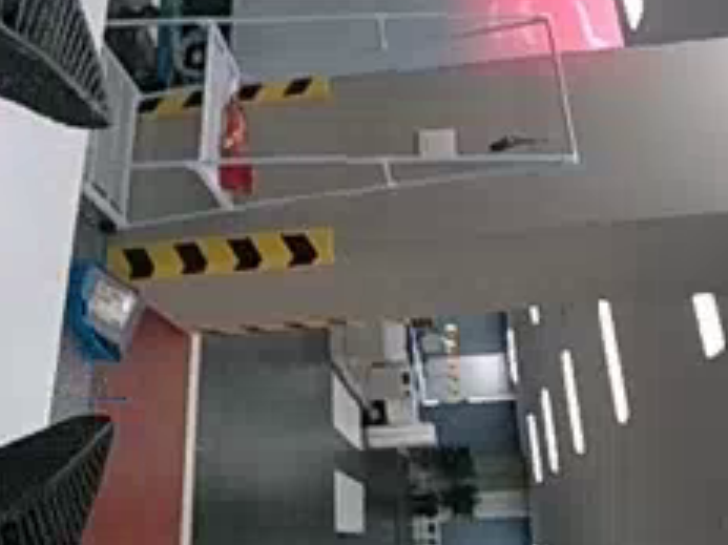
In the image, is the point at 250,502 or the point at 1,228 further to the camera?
the point at 250,502

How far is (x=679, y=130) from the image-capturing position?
2213 millimetres

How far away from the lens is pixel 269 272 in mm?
2386

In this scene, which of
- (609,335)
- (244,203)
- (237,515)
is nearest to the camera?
(244,203)

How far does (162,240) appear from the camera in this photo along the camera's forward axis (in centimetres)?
233.5

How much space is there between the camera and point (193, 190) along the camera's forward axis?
91.68 inches

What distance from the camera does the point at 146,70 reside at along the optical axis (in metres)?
2.653

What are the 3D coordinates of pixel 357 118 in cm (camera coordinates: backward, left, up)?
(-241.4, 2.3, 54.6)

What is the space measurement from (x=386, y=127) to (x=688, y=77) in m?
1.037

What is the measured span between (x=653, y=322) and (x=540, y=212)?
335.1 centimetres

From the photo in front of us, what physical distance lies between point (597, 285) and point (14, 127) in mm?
2414

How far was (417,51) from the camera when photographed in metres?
2.474

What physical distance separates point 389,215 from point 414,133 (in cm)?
32.5

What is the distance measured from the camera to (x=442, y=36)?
8.120 feet

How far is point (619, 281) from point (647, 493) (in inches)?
149.68

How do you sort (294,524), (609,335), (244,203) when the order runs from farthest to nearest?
1. (609,335)
2. (294,524)
3. (244,203)

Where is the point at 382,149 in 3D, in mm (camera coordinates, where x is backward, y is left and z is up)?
(-2353, -64, 423)

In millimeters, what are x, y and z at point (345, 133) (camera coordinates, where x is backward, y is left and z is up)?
(-2400, 67, 487)

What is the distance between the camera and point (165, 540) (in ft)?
9.080

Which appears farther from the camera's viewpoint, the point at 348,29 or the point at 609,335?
the point at 609,335

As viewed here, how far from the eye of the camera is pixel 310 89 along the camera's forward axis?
8.169 ft

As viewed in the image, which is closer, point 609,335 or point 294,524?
point 294,524

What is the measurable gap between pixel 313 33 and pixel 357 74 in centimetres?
26.0
